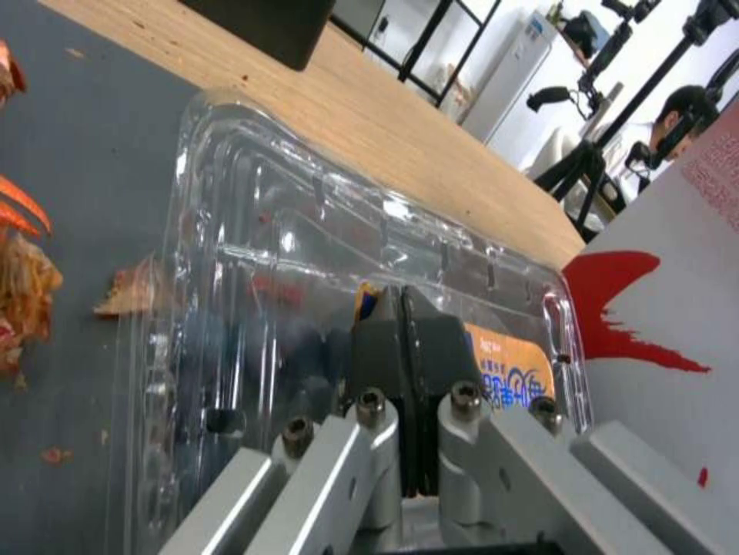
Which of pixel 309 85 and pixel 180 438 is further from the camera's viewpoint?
pixel 309 85

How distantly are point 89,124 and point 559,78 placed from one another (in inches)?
118.43

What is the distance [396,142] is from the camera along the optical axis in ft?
1.260

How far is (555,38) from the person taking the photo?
245.4 centimetres

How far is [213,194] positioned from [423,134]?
12.81 inches

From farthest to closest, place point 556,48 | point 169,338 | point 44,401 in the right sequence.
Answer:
point 556,48 → point 169,338 → point 44,401

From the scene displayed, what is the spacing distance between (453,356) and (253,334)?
87 mm

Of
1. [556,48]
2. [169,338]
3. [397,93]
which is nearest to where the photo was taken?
[169,338]

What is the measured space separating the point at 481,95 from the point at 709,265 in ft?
9.299

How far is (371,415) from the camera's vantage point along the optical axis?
0.315 feet

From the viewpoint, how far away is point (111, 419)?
0.112m

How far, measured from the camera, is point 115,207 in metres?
0.151

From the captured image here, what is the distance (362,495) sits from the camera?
89mm

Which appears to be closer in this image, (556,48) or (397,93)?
(397,93)

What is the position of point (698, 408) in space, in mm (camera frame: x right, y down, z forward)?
(219, 63, 244)

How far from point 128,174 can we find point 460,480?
0.536 ft

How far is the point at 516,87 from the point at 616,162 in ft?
4.856

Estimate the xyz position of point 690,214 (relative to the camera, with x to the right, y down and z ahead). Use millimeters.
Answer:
(247, -38, 282)

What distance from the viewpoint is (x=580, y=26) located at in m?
2.495

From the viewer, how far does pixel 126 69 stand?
19.8 centimetres

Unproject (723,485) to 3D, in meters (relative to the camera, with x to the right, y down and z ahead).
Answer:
(0.219, 0.094, 0.227)

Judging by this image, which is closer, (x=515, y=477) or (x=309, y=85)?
(x=515, y=477)

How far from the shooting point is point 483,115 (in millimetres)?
2804
